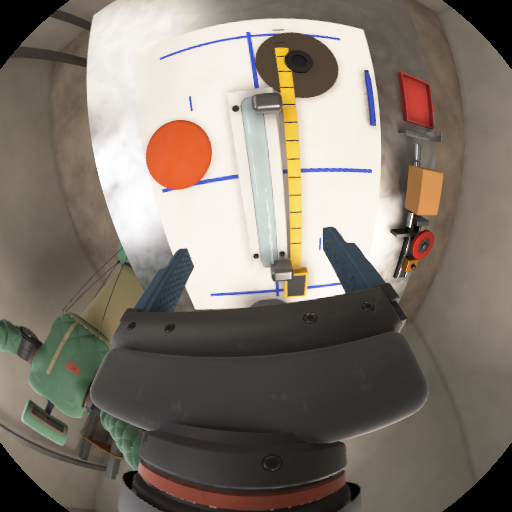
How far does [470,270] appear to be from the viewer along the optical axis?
3.268 feet

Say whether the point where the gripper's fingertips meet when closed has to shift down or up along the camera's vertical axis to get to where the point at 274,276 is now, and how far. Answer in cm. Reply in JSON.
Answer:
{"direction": "down", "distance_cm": 5.8}

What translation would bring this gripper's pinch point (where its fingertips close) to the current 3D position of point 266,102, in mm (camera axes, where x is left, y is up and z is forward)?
(-21, 276, 119)

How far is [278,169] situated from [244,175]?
77mm

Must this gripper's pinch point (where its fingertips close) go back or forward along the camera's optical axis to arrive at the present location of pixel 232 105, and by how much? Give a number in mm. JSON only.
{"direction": "forward", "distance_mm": 165}

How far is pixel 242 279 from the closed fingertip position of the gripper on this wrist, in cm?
43.1

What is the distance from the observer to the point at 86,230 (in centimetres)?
134.7

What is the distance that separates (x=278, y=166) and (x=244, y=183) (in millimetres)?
86

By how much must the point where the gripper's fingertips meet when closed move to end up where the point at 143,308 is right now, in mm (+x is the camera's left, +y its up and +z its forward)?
(62, -36, -60)

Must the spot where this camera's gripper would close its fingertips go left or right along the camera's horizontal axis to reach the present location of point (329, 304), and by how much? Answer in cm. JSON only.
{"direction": "right", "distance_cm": 2.7}

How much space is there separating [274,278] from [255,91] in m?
0.447

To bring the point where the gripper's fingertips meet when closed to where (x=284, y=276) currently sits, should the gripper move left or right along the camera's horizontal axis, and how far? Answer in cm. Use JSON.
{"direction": "right", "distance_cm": 7.3}

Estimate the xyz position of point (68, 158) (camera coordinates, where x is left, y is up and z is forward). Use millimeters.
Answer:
(1703, 885, 960)

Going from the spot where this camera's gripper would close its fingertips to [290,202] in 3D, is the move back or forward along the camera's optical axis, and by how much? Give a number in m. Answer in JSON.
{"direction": "forward", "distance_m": 0.284}

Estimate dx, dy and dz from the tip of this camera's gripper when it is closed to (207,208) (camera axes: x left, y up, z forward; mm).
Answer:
(121, 113, 307)

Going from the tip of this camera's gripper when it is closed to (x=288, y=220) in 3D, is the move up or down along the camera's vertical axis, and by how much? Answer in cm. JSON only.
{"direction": "up", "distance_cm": 8.3}

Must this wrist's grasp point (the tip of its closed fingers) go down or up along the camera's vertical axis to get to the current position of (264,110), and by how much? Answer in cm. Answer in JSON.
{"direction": "up", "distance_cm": 26.6}

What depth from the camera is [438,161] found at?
934 millimetres

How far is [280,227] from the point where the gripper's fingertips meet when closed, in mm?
328

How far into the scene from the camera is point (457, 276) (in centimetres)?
118.5
